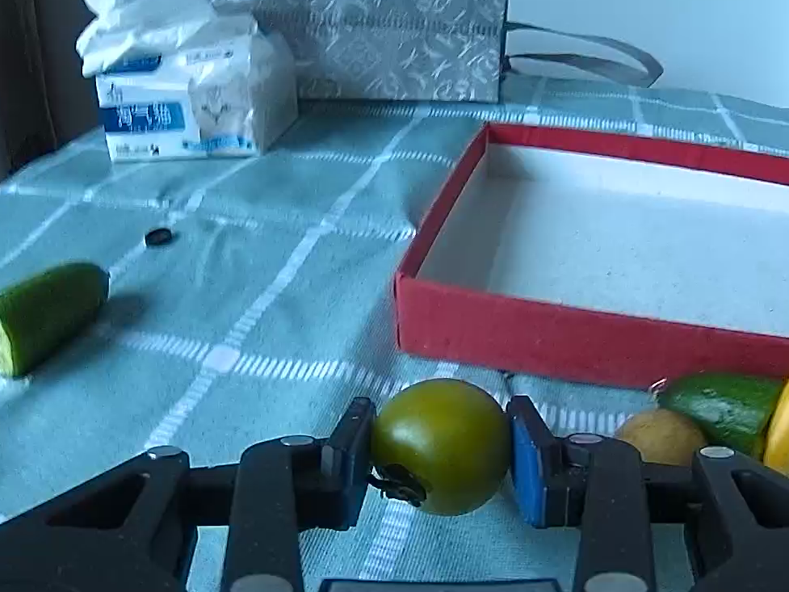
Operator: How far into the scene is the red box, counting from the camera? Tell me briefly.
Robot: About 0.194 m from the camera.
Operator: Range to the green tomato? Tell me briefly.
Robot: Somewhere near 0.125 m.
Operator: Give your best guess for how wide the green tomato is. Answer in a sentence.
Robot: That'd be about 0.032 m.
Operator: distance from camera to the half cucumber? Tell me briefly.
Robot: 0.208 m or so.
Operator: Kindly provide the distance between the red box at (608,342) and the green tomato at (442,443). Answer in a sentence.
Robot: I'd say 0.090 m.
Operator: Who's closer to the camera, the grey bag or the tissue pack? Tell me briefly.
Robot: Closer: the tissue pack
